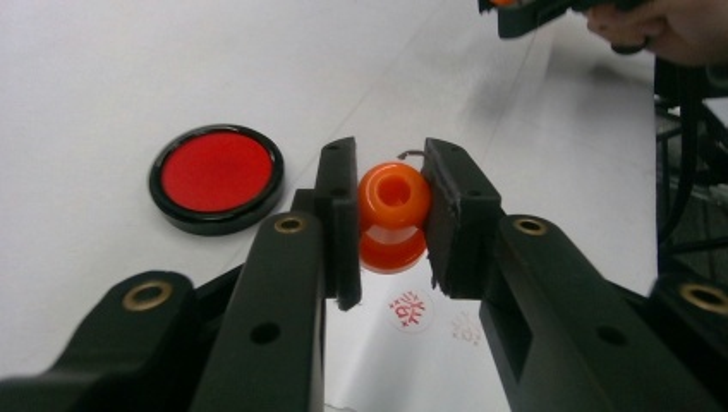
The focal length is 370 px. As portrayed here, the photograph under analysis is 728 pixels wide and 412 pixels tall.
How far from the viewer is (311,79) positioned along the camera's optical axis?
26.9cm

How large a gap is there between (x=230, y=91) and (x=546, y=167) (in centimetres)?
21.5

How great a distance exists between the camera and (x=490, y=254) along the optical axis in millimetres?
81

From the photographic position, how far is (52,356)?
147 millimetres

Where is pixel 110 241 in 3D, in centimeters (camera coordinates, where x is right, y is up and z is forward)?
(-12.2, -1.7, 17.9)

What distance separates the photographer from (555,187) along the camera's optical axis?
0.758 feet

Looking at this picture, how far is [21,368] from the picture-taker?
0.143 metres

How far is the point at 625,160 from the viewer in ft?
0.829

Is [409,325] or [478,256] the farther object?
[409,325]

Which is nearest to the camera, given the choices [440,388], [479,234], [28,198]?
[479,234]

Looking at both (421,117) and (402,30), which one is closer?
(421,117)

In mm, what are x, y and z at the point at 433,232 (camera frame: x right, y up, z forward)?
(18, -7, 97)

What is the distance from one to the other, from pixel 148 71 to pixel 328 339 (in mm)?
222

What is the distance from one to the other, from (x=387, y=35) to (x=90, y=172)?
240 millimetres

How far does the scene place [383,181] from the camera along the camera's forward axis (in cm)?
10.2

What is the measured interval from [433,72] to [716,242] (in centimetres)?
78.8

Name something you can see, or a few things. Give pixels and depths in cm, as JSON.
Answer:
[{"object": "orange stamp", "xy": [392, 217], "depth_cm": 9.9}]

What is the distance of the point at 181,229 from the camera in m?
0.185
